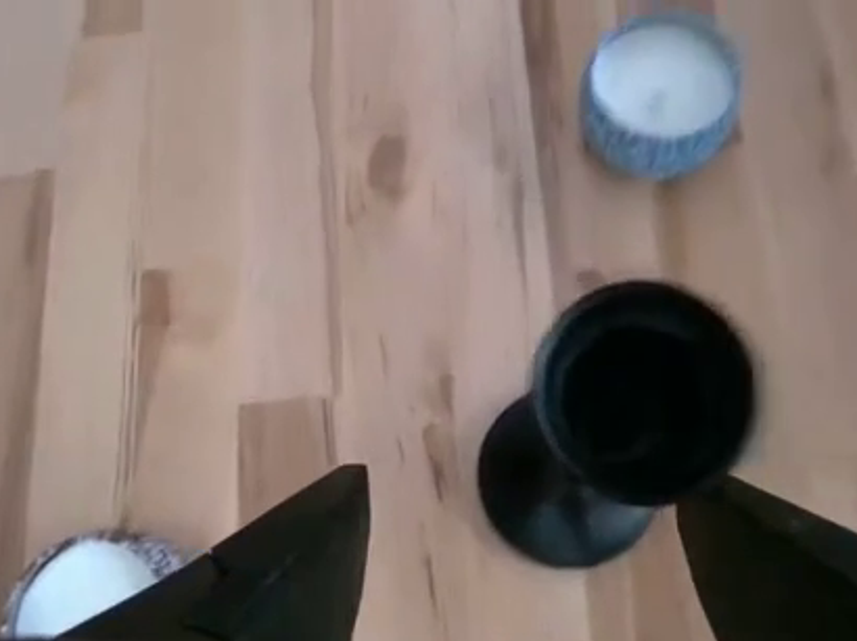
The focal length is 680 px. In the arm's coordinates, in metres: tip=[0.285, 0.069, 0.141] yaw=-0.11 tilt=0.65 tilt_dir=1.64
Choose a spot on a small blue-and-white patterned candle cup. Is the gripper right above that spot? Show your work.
Small blue-and-white patterned candle cup: pixel (661, 80)
Spot straight below the gripper: (554, 536)
Gap right in the image ≈ 0.048 m
Gap up in the image ≈ 0.177 m
Image right, in the arm's axes = (cos(yaw), sin(yaw)) = (cos(-0.11), sin(-0.11)) = (0.994, -0.110)
Image up, in the arm's axes = (-sin(yaw), cos(yaw)) = (0.110, 0.994)
Move = gap right * image right + gap up * image up = 0.048 * (0.994, -0.110) + 0.177 * (0.110, 0.994) = (0.067, 0.171) m
Target = tip + move = (0.285, 0.069) + (0.067, 0.171) = (0.352, 0.240) m
Length of the move = sqrt(0.067^2 + 0.171^2) = 0.184 m
Lined up (within 0.02 m)? 0.184 >= 0.02, so no
